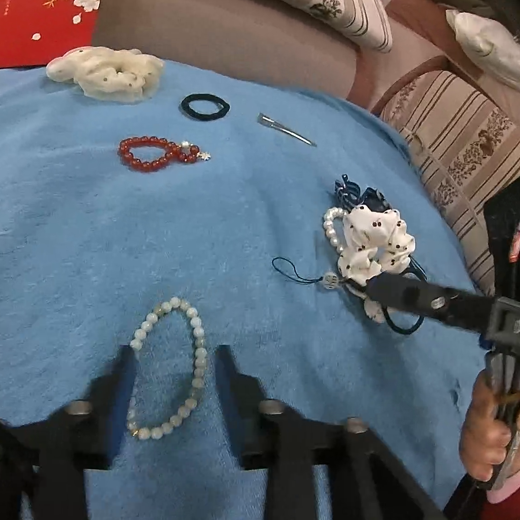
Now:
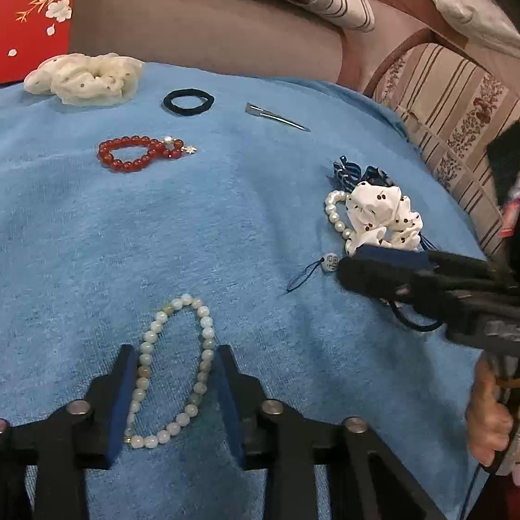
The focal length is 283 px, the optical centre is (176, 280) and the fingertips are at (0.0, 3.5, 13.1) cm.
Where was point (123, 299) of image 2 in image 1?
[137, 292]
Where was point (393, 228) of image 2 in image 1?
[385, 249]
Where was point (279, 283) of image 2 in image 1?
[277, 289]
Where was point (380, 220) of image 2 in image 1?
[373, 243]
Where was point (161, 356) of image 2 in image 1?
[167, 349]
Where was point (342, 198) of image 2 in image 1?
[340, 215]
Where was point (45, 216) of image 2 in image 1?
[68, 206]
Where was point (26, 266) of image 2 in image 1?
[49, 253]
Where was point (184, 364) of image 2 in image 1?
[187, 357]
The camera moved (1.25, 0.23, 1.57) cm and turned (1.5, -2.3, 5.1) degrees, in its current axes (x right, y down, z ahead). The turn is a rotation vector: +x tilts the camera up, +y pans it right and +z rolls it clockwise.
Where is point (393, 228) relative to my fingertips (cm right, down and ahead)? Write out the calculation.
Match in image 1: (385, 249)
Lens distortion: too large to triangulate
Depth ≈ 17.2 cm
Right of the camera ≈ 17.1 cm
Down from the camera ≈ -4.2 cm
Offset = (right, down, depth) - fingertips = (17.1, -4.2, 17.2) - (0.0, 3.5, 13.1) = (17.1, -7.7, 4.1) cm
Between the fingers? no
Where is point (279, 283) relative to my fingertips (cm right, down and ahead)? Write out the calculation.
Match in image 1: (277, 289)
Lens distortion: too large to triangulate
Depth ≈ 15.8 cm
Right of the camera ≈ 6.0 cm
Down from the camera ≈ 0.1 cm
Offset = (right, down, depth) - fingertips = (6.0, 0.1, 15.8) - (0.0, 3.5, 13.1) = (6.0, -3.4, 2.7) cm
Between the fingers? no
